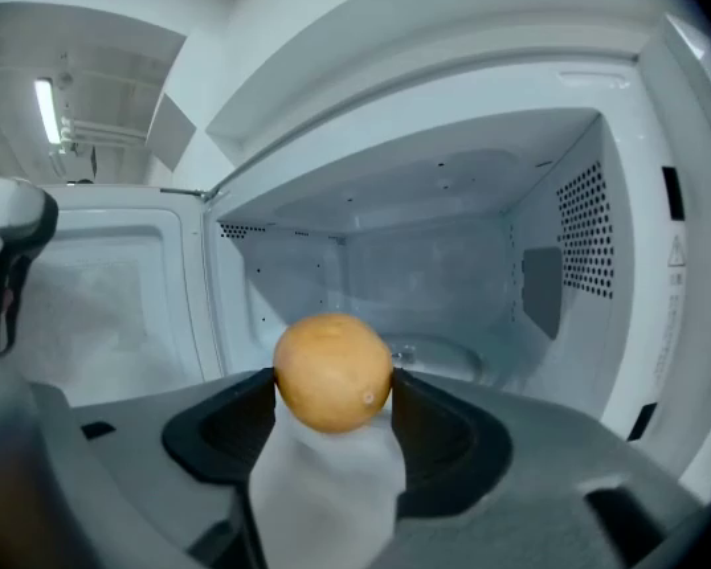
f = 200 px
How far does the surface at (x=277, y=127) sit from the fruit located at (x=334, y=373) (mm)? Just the number. 746
How far is the fruit located at (x=334, y=373) from me, looking through this camera (mm)? Just the number. 84
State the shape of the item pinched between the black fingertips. Round, like a ball
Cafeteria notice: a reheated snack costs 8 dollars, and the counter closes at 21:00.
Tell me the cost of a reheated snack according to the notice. A reheated snack costs 8 dollars.
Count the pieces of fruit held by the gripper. Just one
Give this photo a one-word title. Microwave
If I drew a straight line from the surface at (x=291, y=377) to the surface at (x=162, y=220), how long would it be (mm)? Just the number. 182
